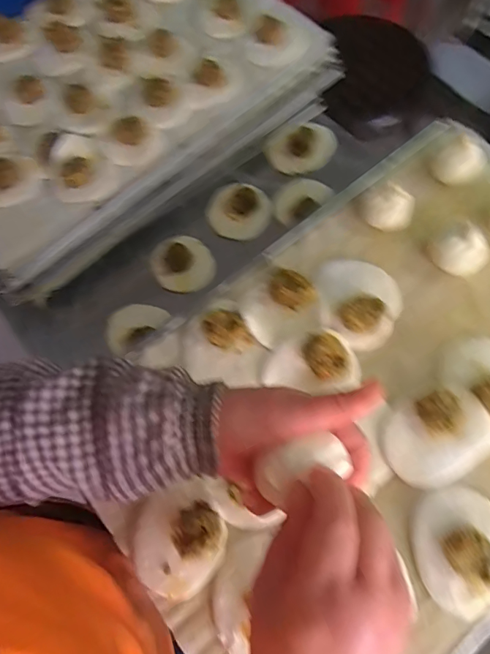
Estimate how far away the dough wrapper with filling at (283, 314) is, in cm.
46.2
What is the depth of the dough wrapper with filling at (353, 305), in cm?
46.9
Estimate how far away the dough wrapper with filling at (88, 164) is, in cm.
59.3
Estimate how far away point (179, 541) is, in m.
0.374
